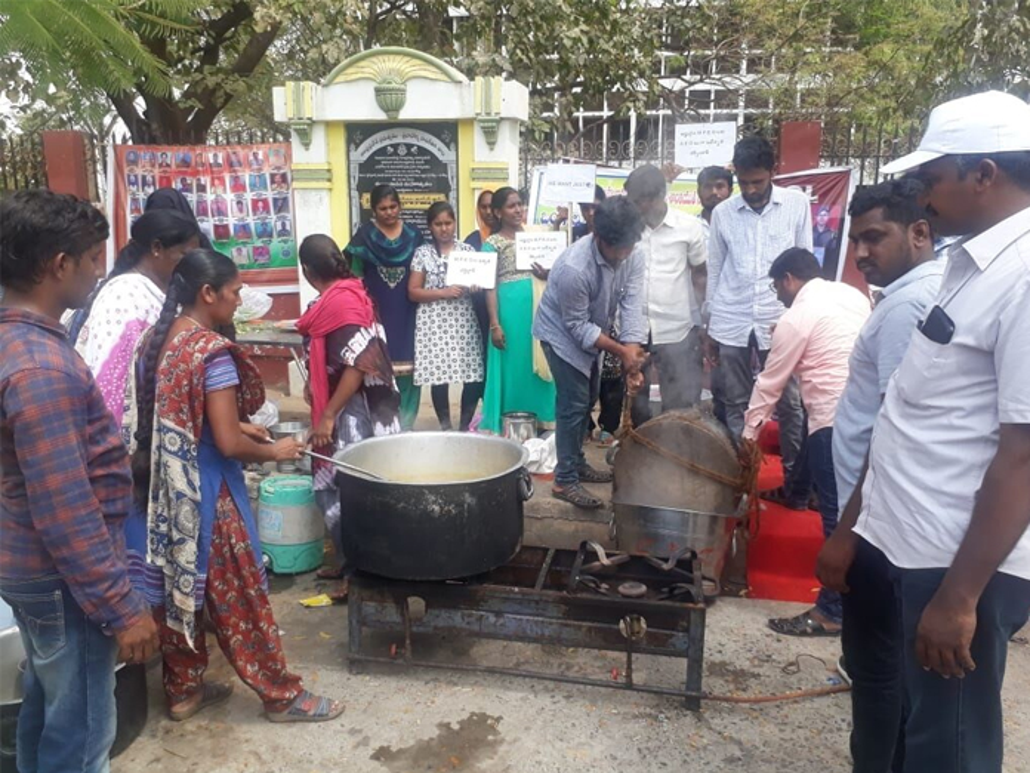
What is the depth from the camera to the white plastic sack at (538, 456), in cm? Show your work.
Opposite edges: (548, 433), (548, 474)
Actual size parallel to the image plane ≈ 28.6 cm
Apparent size = 474 - 433 = 41 px
Focal length ≈ 830 px
Distance = focal length · actual size / apparent size = 830 · 28.6 / 41 = 579.0 cm
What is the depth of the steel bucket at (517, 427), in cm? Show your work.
Opposite edges: (501, 427), (537, 427)
Actual size parallel to the image plane ≈ 26.1 cm
Apparent size = 537 - 501 = 36 px
Distance = focal length · actual size / apparent size = 830 · 26.1 / 36 = 601.8 cm
